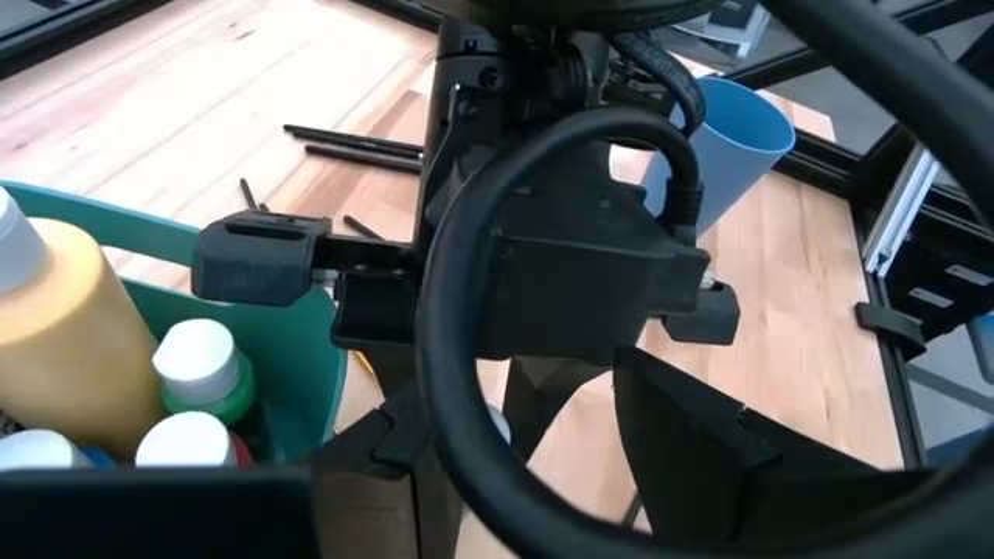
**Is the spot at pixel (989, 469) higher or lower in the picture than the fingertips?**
lower

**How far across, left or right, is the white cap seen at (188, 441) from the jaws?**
114 mm left

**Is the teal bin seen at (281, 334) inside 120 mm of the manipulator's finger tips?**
no

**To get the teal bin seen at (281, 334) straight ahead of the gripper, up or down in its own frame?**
down

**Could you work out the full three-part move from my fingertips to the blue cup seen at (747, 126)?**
176 mm right, 38 mm up and 302 mm forward

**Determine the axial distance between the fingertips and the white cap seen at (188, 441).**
41 mm

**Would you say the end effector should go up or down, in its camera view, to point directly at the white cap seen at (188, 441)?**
down

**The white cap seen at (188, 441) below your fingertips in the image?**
yes

